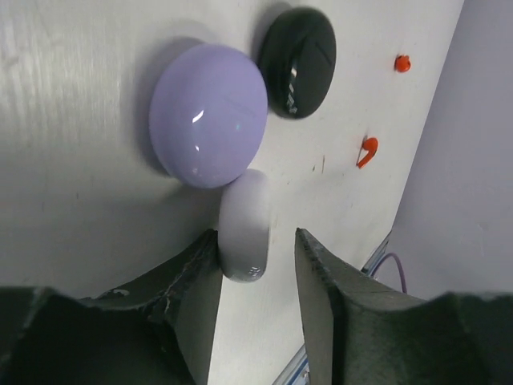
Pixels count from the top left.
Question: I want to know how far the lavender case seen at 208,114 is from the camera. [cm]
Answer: 9.7 centimetres

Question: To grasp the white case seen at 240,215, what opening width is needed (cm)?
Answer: 1.9 centimetres

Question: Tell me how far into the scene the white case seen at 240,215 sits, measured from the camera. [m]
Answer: 0.114 metres

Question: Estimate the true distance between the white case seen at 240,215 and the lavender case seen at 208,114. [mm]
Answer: 38 millimetres

